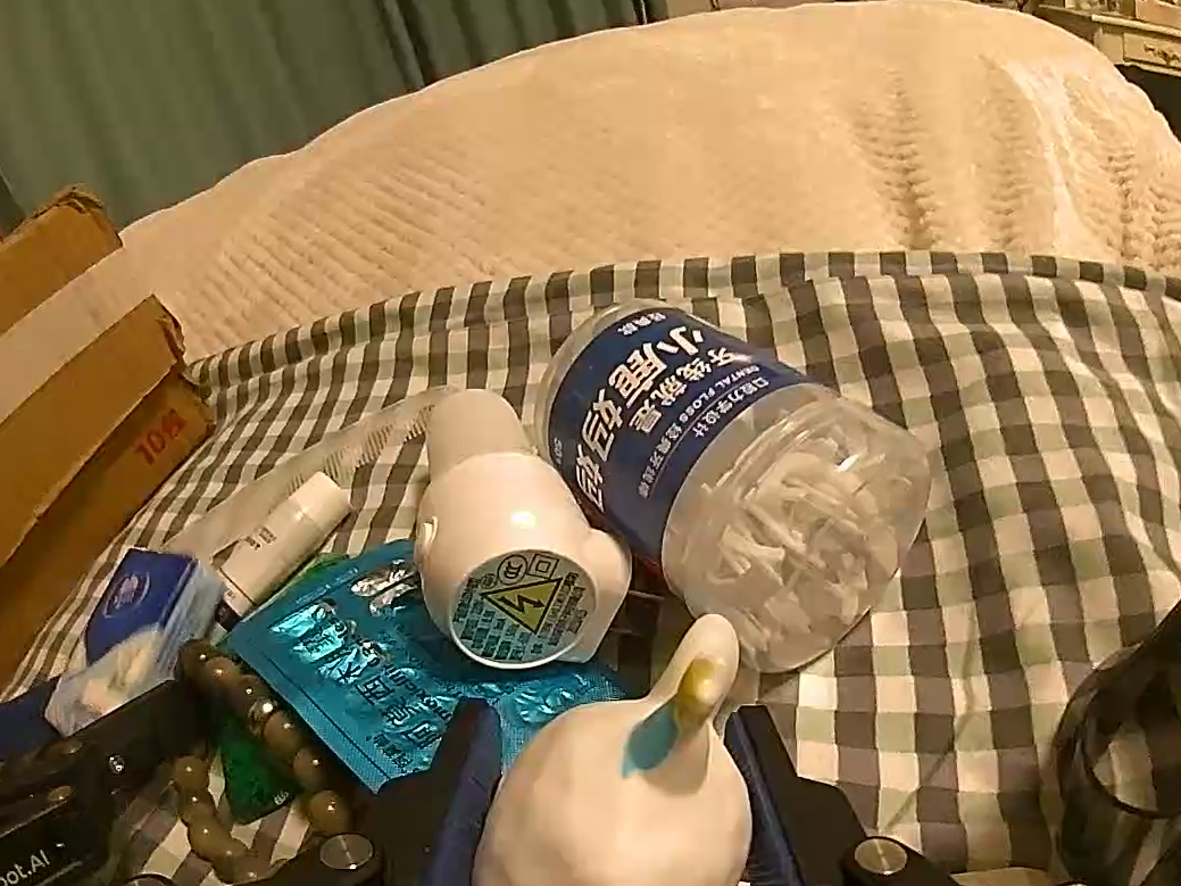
**Question:** From the viewpoint of someone standing in front of the camera but facing toward the lens, on which side, right or left, does the white toy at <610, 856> sit relative to the white cylindrical tube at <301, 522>?
**Answer:** left

**Question:** If someone said the bottle at <774, 497> is to the right of the white cylindrical tube in this photo, would they be right?
**Answer:** yes

**Question:** Moving straight from the camera at a steady speed, which of the white cylindrical tube or the white toy would be reached sooner?
**Answer:** the white toy

**Question:** If a portrait-mode effect kept the foreground crisp and blurred the background, which of the bottle at <774, 497> or the white toy would end up blurrier?
**Answer:** the bottle

**Question:** When the bottle at <774, 497> is dragged toward the photo's centre, which side of it trails, right or left?
**Answer:** right

**Question:** Suppose both were swapped for identical balls at the same spots. Which ball would appear larger, the bottle at <774, 497> or the white cylindrical tube?
**Answer:** the bottle

